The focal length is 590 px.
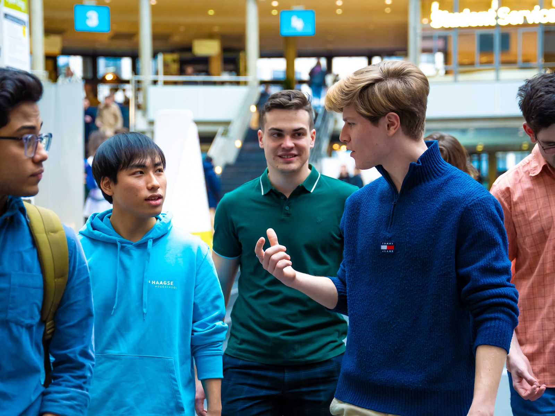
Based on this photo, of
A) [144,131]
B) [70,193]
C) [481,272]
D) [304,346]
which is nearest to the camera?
[481,272]

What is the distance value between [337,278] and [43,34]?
1076 inches

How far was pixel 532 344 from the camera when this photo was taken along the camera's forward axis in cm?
246

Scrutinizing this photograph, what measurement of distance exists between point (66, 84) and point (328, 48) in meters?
27.0

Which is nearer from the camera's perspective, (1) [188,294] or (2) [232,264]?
(1) [188,294]

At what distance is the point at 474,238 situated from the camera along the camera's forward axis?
174cm

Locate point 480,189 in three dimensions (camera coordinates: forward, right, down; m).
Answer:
(1.81, 0.62, -0.06)

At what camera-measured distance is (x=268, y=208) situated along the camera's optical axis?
2.96 m

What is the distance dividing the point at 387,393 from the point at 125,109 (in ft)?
75.2

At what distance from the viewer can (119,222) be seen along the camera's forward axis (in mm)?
2426

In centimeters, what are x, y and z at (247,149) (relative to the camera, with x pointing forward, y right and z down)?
(1817, -93, -182)

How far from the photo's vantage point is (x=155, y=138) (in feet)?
18.9

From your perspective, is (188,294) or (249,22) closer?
(188,294)

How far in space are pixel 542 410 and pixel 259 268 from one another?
1.36 m

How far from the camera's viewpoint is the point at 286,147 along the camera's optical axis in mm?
2891

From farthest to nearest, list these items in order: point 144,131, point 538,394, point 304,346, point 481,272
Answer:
point 144,131 → point 304,346 → point 538,394 → point 481,272

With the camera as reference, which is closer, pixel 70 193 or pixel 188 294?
pixel 188 294

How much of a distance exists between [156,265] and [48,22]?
26.6 metres

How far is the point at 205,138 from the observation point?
23969 millimetres

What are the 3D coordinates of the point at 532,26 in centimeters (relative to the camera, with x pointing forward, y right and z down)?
(2177, 945, -672)

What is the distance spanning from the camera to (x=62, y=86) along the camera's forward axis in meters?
6.14

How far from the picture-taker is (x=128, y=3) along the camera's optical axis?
23828 millimetres

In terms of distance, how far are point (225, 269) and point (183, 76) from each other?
68.5ft
